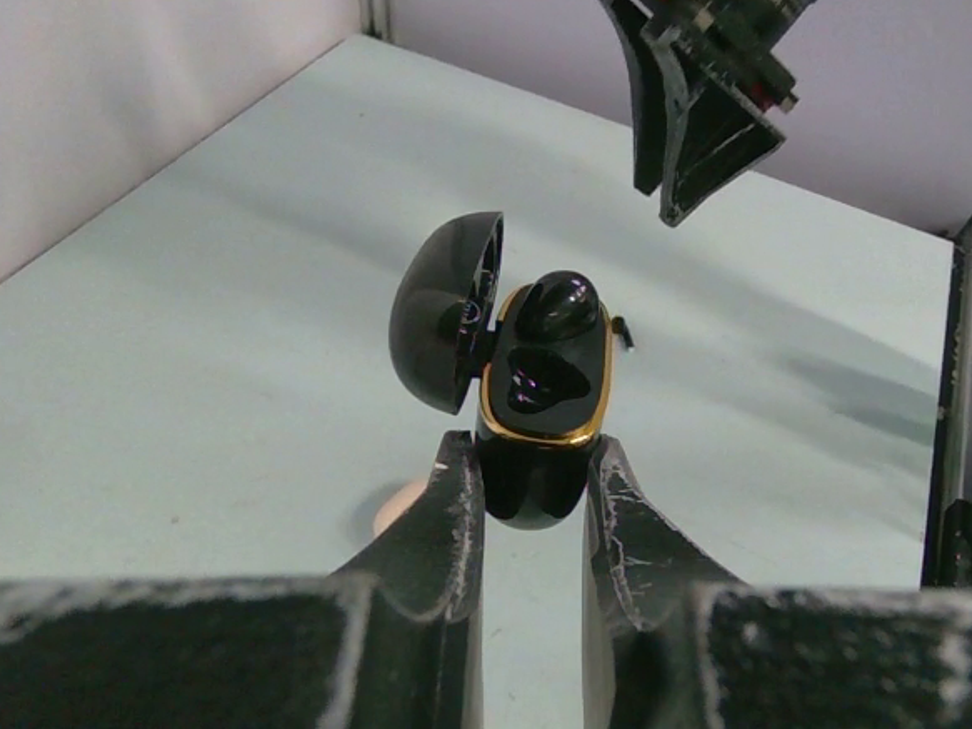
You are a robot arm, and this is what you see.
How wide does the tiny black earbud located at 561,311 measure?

1.5 centimetres wide.

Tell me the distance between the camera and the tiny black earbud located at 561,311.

Roughly 12.4 centimetres.

